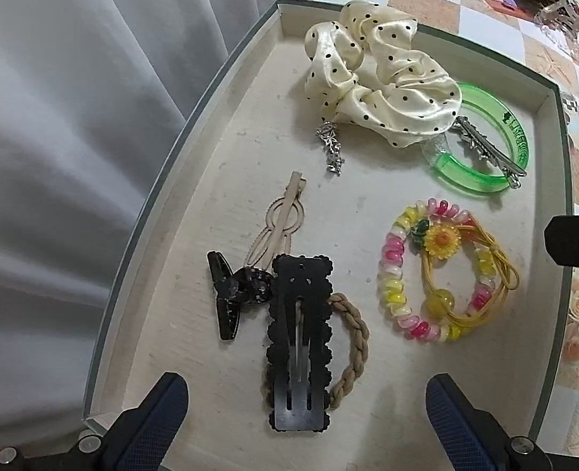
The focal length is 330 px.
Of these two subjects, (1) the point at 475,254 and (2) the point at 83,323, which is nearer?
(1) the point at 475,254

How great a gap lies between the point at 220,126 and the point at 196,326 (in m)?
0.119

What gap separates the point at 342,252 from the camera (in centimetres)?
16.5

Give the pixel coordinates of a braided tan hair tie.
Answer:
(353, 344)

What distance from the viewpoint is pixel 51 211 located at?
310 mm

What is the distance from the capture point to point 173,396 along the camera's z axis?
0.308 ft

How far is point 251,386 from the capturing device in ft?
0.491

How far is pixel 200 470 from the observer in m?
0.125

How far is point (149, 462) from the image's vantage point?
0.233ft

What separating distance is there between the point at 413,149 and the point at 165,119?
44.0 centimetres

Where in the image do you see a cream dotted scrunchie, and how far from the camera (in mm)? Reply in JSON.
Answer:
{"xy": [377, 77], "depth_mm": 173}

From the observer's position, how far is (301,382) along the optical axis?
0.454ft

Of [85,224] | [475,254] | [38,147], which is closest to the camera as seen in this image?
[475,254]

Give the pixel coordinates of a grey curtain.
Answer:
[10,136]

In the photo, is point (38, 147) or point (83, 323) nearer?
point (38, 147)

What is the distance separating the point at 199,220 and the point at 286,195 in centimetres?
5.1

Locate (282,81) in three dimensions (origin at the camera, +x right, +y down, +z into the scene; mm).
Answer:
(-6, -106, 208)

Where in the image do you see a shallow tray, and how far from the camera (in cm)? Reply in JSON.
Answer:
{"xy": [175, 179], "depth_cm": 16.6}

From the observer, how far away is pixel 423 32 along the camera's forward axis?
7.17 inches

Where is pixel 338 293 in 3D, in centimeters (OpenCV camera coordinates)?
(2.4, 2.8, 15.5)

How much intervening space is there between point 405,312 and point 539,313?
0.078 metres

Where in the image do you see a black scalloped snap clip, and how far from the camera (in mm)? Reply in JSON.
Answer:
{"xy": [299, 344], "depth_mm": 144}
